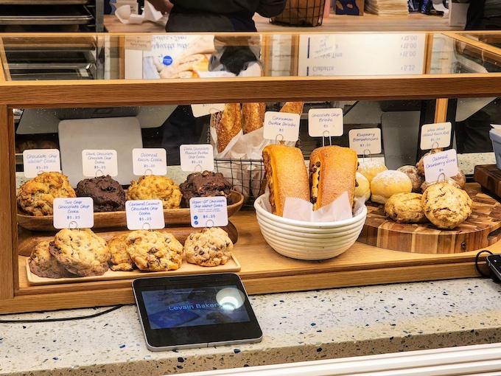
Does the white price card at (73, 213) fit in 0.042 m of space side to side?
No
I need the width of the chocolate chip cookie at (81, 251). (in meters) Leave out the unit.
0.1
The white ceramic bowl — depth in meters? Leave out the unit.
1.7
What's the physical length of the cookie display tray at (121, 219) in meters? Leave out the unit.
0.4
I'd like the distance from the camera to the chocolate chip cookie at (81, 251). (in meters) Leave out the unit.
1.7
